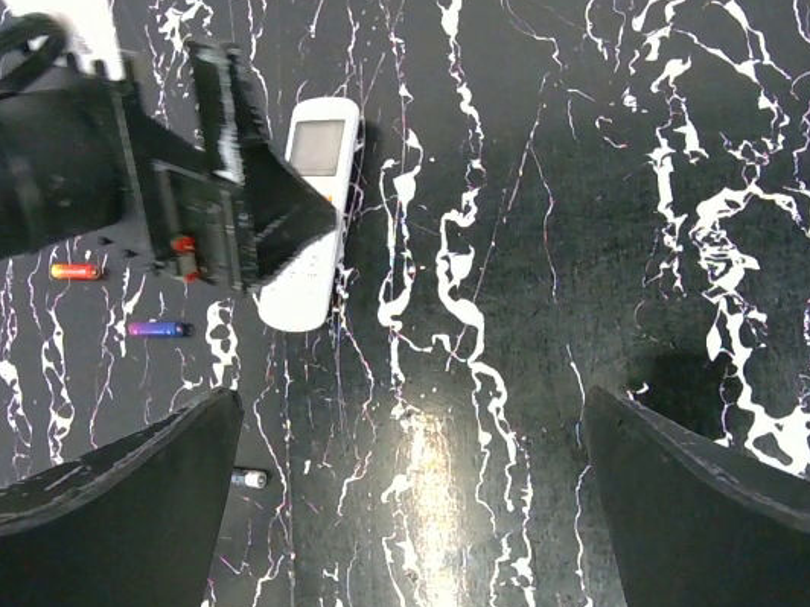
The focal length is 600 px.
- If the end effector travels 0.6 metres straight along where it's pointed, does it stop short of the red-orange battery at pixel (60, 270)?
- No
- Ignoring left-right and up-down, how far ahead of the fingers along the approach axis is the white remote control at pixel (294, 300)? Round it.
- 0.16 metres
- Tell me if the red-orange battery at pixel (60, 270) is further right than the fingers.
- No
